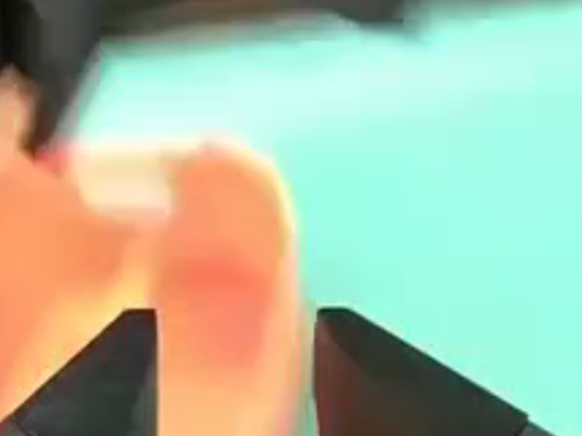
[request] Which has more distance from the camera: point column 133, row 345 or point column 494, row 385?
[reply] point column 494, row 385
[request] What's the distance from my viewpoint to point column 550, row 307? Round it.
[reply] about 31 centimetres
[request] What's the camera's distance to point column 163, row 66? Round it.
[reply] about 46 centimetres
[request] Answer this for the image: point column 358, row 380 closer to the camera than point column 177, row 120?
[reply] yes
